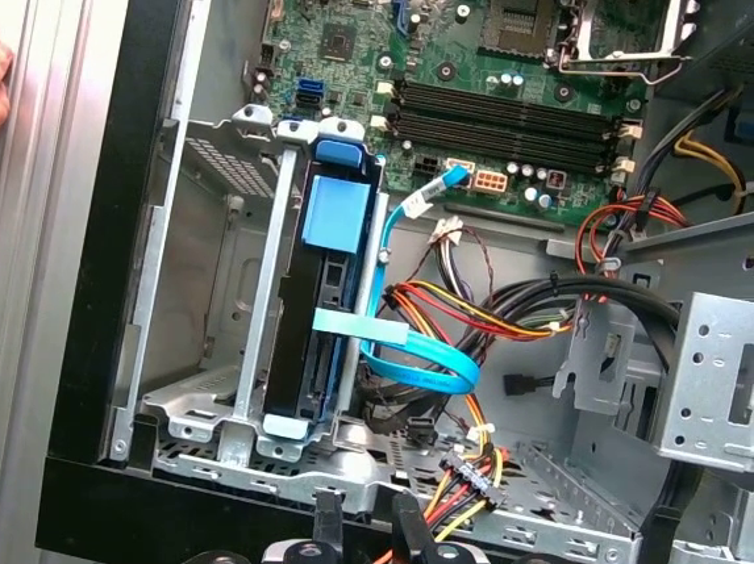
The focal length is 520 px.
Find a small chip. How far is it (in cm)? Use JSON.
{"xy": [337, 37], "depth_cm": 33.0}
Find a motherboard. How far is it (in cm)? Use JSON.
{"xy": [452, 80], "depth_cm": 32.8}
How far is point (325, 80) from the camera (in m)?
0.33
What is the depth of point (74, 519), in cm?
18.6
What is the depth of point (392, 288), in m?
0.31
